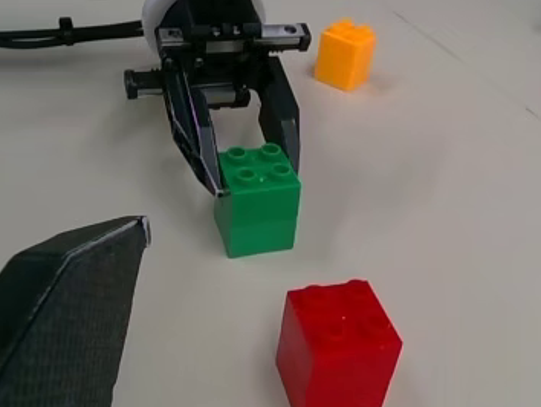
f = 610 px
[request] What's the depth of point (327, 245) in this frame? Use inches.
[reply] 11.4 in or so.
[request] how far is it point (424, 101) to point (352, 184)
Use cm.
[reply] Roughly 14.1 cm in a straight line.
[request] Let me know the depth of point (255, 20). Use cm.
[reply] Estimated at 30.1 cm.
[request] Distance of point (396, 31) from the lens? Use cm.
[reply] Estimated at 55.9 cm.
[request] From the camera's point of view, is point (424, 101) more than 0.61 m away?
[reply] No.
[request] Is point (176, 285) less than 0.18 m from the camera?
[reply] No.
